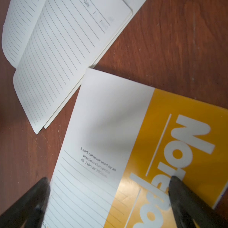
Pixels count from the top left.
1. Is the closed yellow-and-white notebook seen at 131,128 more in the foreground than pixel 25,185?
yes
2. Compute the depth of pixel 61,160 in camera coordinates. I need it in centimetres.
I'd say 16.9 centimetres.
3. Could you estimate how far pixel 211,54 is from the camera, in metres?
Pixel 211,54 sits about 0.084 metres away.
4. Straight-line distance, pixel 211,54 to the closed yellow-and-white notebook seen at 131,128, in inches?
Straight line: 2.9 inches.
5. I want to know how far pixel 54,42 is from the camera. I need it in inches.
I'd estimate 6.6 inches.
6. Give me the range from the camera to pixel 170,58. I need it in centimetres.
Somewhere near 9.7 centimetres.
